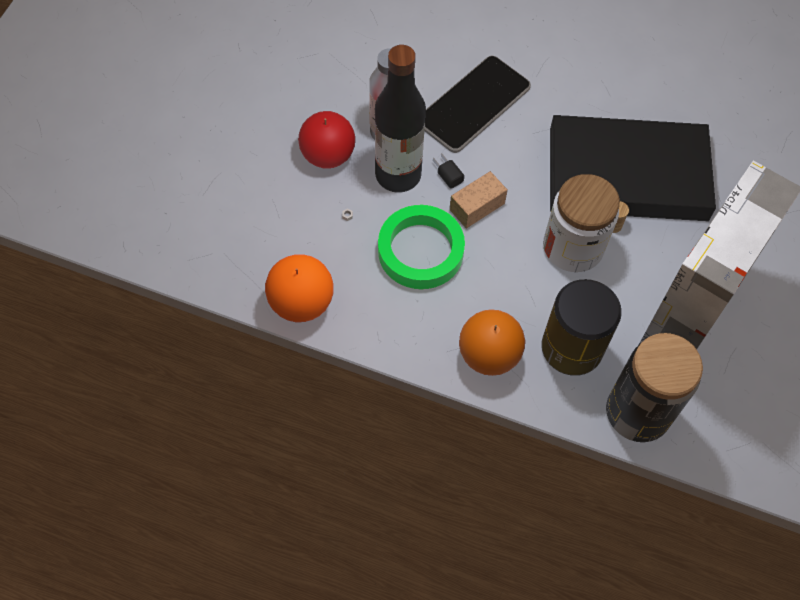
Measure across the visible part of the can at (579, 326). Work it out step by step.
Actual span ≈ 7.0 cm
Edges: (550, 313), (609, 341)
Span in pixels = √((609 - 550)² + (341 - 313)²) = 65 px
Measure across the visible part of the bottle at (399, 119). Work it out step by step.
Actual span ≈ 5.7 cm
Edges: (375, 119), (424, 119)
Span in pixels = 424 - 375 = 49 px
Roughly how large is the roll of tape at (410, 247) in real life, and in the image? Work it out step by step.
Actual span ≈ 10.5 cm
Edges: (378, 247), (464, 247)
Span in pixels = 464 - 378 = 86 px
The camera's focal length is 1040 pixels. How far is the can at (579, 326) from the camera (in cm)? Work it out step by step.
Depth = focal length × actual span / span in pixels = 1040 × 7.0 / 65 = 112.0 cm
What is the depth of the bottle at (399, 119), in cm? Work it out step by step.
Depth = focal length × actual span / span in pixels = 1040 × 5.7 / 49 = 121.0 cm
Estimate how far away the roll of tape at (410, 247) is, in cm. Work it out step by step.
Depth = focal length × actual span / span in pixels = 1040 × 10.5 / 86 = 127.0 cm
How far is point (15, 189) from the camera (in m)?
1.323
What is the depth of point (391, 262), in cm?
125.8
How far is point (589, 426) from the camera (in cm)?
119.4
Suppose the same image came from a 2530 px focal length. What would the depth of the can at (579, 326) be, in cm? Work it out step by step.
Depth = focal length × actual span / span in pixels = 2530 × 7.0 / 65 = 272.5 cm
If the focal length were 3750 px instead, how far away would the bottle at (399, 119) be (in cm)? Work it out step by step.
Depth = focal length × actual span / span in pixels = 3750 × 5.7 / 49 = 436.2 cm
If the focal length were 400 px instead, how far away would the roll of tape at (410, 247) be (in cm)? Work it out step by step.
Depth = focal length × actual span / span in pixels = 400 × 10.5 / 86 = 48.8 cm
